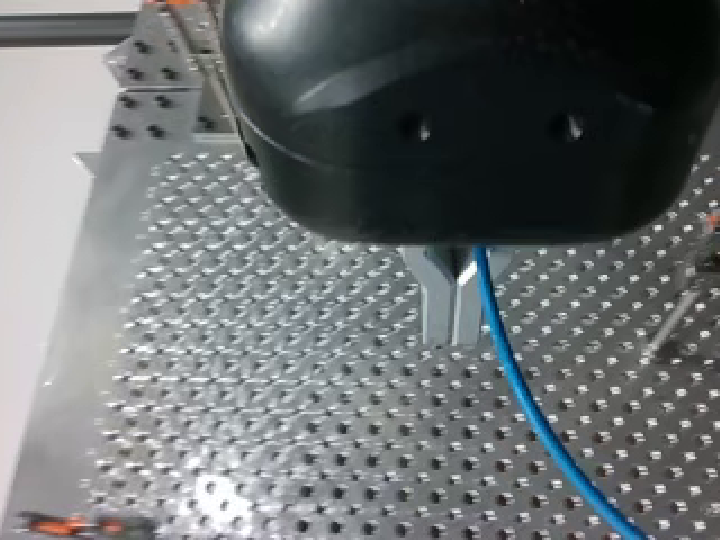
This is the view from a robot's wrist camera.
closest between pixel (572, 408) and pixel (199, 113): Pixel (572, 408)
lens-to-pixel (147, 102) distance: 58.1 cm
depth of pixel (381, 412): 43.7 cm
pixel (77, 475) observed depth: 44.5 cm
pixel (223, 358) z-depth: 46.9 cm
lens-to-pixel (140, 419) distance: 45.7 cm
